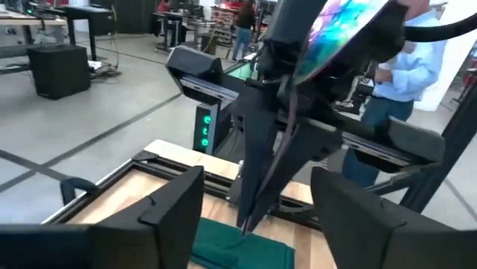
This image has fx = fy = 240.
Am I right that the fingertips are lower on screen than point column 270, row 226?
No
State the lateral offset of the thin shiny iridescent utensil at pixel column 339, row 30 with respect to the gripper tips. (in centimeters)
Right by 3.3 centimeters
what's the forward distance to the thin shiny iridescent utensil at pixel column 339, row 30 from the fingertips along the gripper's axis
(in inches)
Approx. 0.7 inches
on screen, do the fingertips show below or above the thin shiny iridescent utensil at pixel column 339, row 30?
Below
